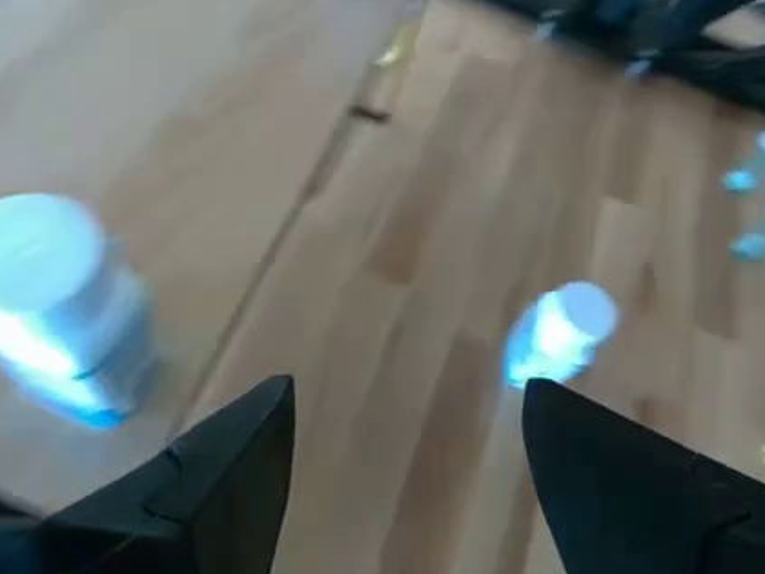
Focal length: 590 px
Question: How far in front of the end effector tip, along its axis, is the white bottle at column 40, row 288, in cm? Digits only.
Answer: 4.9

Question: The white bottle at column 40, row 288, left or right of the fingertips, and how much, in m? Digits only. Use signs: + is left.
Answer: 0.096

